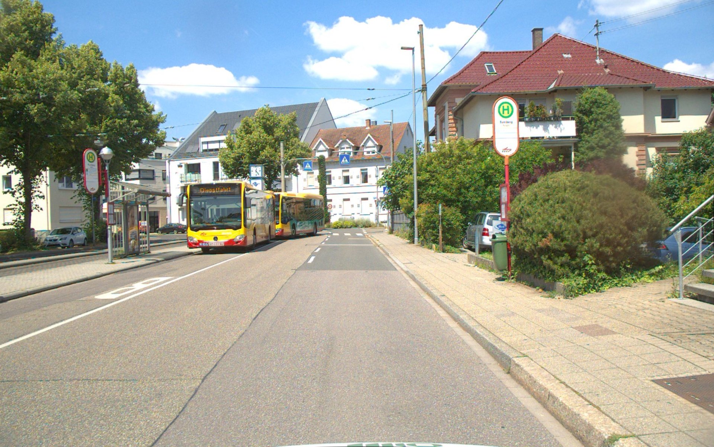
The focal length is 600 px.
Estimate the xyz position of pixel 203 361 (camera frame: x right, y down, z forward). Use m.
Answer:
(-1.73, 1.46, 6.49)

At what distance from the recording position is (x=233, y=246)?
2561 centimetres

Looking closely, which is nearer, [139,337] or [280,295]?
[139,337]

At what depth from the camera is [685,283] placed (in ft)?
27.4

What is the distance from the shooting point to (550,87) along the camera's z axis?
32.0m

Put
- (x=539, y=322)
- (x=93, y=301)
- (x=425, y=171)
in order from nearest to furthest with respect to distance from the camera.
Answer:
1. (x=539, y=322)
2. (x=93, y=301)
3. (x=425, y=171)

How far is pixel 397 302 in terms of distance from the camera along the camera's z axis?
1085cm

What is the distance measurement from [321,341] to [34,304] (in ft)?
22.4

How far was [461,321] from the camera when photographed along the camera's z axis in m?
8.81

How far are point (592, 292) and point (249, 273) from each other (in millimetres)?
9862

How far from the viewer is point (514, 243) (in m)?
11.6

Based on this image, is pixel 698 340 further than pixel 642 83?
No

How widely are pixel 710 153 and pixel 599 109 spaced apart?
213 inches

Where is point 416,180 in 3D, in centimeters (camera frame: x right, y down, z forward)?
(247, -172, 2778)

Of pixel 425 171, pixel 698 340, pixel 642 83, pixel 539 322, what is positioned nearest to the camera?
pixel 698 340

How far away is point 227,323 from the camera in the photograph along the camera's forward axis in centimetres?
872

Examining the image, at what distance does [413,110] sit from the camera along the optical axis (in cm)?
2781

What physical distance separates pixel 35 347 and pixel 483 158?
905 inches

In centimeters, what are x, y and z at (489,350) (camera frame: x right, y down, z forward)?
(148, 145, 702)

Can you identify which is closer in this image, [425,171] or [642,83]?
[425,171]

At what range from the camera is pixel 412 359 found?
6.52 m

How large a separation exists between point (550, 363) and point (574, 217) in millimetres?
4780

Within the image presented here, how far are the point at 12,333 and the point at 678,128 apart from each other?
33.2 m
